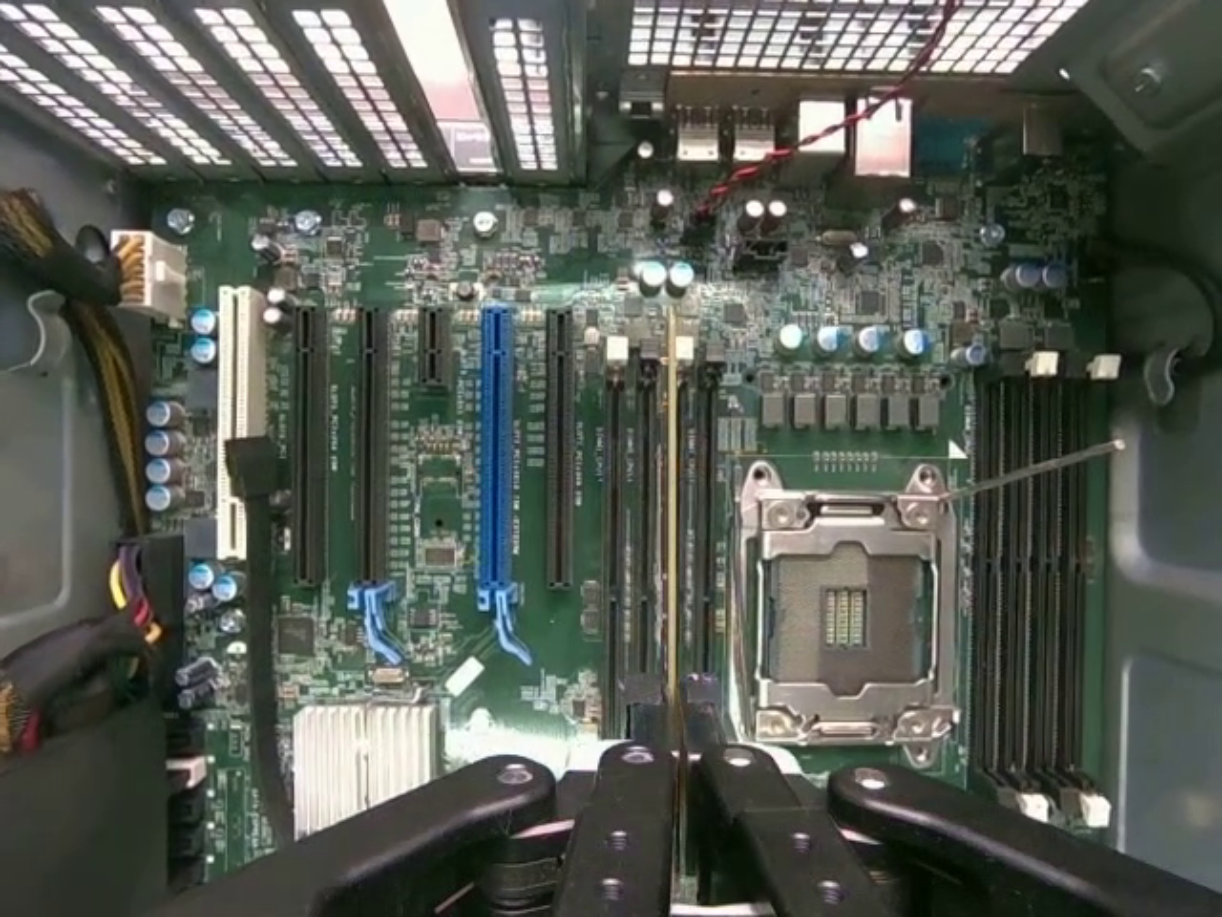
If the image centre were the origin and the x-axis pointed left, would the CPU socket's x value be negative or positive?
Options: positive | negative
negative
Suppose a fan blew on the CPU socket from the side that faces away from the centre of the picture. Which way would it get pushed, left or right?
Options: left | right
left
